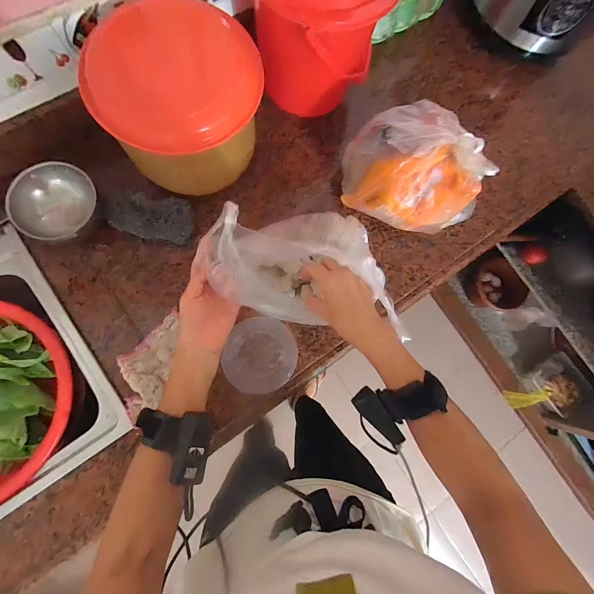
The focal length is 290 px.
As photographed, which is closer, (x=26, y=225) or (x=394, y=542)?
(x=394, y=542)

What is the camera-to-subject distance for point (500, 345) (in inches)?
48.23

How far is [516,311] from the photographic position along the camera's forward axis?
3.832 feet

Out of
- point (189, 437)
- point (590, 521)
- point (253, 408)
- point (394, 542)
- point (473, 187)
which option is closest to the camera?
point (394, 542)

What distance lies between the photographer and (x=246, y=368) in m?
0.504

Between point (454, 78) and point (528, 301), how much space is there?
89.4 cm

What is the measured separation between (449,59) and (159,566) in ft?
3.249

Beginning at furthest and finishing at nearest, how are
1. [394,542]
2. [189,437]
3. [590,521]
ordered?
[590,521] → [189,437] → [394,542]

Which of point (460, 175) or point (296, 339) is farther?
point (296, 339)

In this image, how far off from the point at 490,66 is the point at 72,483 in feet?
3.588

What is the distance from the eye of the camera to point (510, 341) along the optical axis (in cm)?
119.4

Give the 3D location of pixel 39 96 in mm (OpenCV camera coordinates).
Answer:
(-385, -299, 432)

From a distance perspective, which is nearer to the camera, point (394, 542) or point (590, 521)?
point (394, 542)

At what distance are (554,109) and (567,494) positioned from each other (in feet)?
4.755

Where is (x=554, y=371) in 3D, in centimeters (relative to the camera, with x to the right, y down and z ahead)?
(96.4, 27.8, 108.4)

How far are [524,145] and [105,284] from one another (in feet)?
2.842

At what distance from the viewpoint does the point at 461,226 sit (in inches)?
22.67

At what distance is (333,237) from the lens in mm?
482

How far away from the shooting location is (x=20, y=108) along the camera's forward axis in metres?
0.432

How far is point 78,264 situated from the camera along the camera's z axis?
1.590 feet

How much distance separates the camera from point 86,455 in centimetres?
44.9

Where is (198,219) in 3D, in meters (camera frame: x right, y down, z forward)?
(-0.175, -0.137, 0.512)

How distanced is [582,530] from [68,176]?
2031 millimetres
